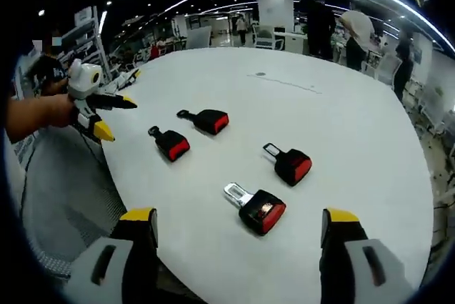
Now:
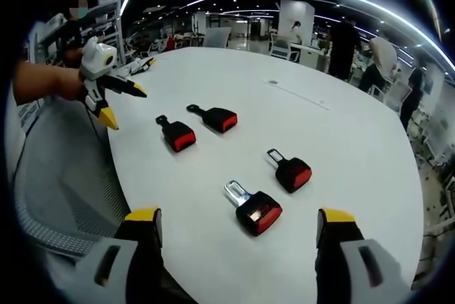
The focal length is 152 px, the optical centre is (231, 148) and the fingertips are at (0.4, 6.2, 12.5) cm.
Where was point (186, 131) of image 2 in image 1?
[178, 139]
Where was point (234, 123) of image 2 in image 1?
[226, 123]
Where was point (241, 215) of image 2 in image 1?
[245, 216]
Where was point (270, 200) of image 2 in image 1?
[272, 198]
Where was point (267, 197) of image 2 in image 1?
[269, 195]
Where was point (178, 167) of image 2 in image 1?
[176, 176]
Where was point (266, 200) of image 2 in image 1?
[268, 199]
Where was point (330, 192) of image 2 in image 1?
[332, 179]
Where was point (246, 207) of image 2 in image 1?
[248, 207]
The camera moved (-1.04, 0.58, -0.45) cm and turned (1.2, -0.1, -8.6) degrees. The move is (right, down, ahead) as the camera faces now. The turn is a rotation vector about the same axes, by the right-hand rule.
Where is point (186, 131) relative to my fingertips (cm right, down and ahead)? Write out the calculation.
Same point in image 1: (178, 139)
Lens distortion: small
Without the rotation = (178, 139) rotated by (-1.2, 0.1, 8.6) degrees = (180, 134)
Shift in x = 180 - 186 = -6 px, too small to triangulate
Estimated depth ~ 28.7 cm
Right of the camera ~ -8.8 cm
Down from the camera ~ -3.3 cm
Offset = (right, down, depth) - fingertips = (-8.8, -3.3, 28.7) - (0.4, 6.2, 12.5) = (-9.2, -9.5, 16.2) cm
Is that point where the fingertips would close? no
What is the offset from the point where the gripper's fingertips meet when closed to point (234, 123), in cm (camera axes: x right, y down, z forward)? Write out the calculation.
Same point in image 1: (226, 123)
Lens distortion: small
Without the rotation = (226, 123) rotated by (-1.2, 0.1, 8.6) degrees = (230, 126)
Shift in x = 230 - 234 = -4 px, too small to triangulate
Estimated depth ~ 34.6 cm
Right of the camera = (x - centre x) * depth / focal length = (234 - 231) * 34.6 / 152 = 0.7 cm
Down from the camera = (y - centre y) * depth / focal length = (123 - 148) * 34.6 / 152 = -5.7 cm
Offset = (right, down, depth) - fingertips = (0.7, -5.7, 34.6) - (0.4, 6.2, 12.5) = (0.3, -11.9, 22.1) cm
Is that point where the fingertips would close? no
